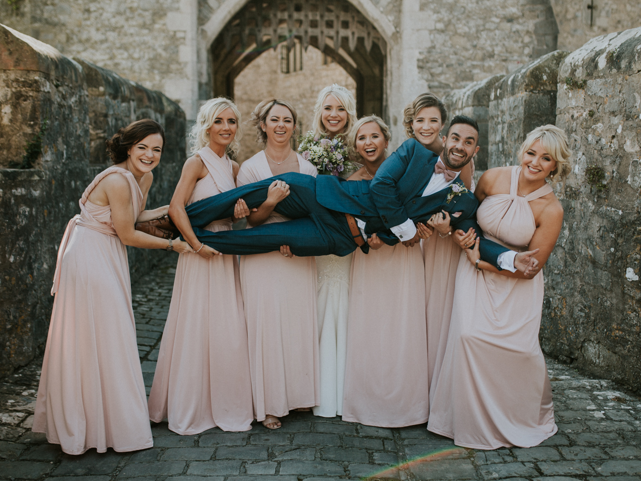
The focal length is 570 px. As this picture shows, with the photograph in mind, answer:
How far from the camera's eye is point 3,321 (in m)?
3.69

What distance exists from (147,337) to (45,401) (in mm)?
1901

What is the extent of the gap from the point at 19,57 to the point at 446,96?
6.44 meters

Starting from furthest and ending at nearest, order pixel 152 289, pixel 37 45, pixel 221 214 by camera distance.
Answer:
1. pixel 152 289
2. pixel 37 45
3. pixel 221 214

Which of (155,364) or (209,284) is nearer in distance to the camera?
(209,284)

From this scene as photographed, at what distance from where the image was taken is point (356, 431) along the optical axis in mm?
3194

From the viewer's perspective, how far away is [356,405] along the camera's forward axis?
10.9 feet

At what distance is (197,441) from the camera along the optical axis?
3064 mm

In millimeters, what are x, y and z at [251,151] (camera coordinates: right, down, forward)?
(-2761, -3588, 23002)

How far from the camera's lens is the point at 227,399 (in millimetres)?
3258

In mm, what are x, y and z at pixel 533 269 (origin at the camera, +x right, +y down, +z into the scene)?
(1113, 149, 2989)

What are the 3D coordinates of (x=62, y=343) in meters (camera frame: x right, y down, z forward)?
(-1.29, 0.51, 2.85)

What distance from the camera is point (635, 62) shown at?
353 cm

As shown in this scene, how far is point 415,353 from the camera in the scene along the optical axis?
3287mm

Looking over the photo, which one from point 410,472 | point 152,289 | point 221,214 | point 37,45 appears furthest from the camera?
point 152,289

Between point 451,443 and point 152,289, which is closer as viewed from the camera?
point 451,443

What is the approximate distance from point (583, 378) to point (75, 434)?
320 centimetres

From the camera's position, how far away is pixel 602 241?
385cm

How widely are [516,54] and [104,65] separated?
297 inches

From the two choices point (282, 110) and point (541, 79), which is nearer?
point (282, 110)

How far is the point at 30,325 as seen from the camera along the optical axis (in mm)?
4017

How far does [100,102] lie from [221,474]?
14.8ft

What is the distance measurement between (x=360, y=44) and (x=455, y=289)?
11416 millimetres
